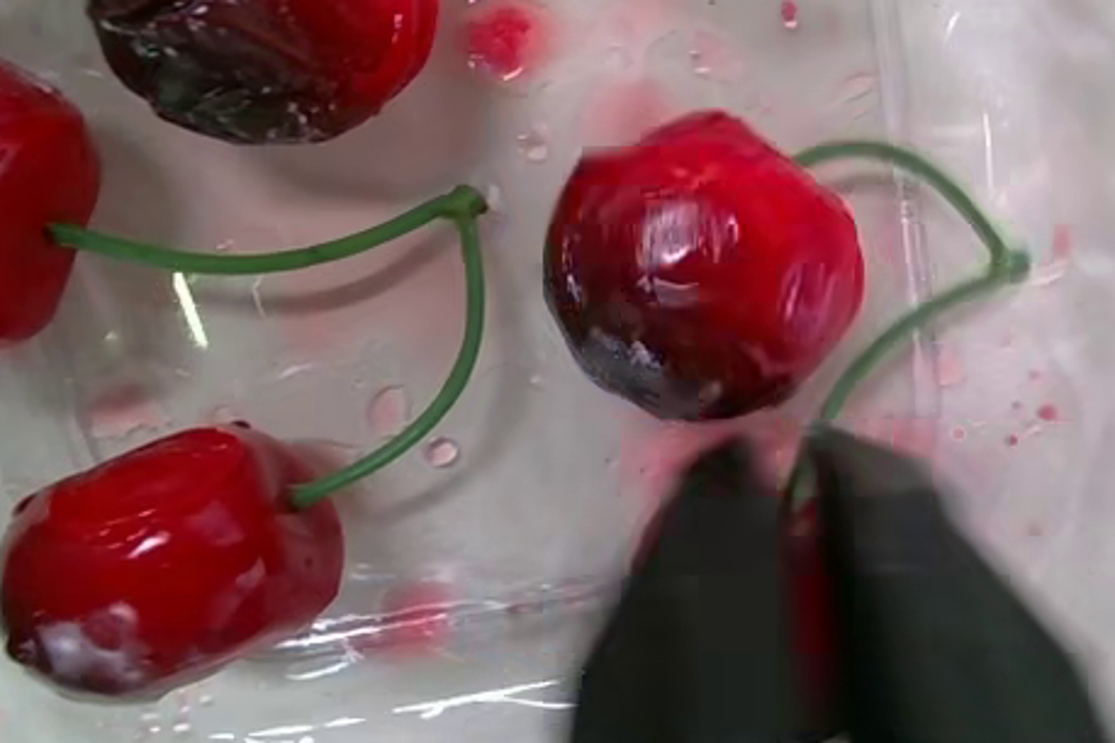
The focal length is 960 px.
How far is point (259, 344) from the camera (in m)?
0.108
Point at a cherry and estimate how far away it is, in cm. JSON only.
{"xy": [704, 266], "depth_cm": 8.7}
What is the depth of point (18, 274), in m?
0.097
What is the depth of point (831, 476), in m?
0.089
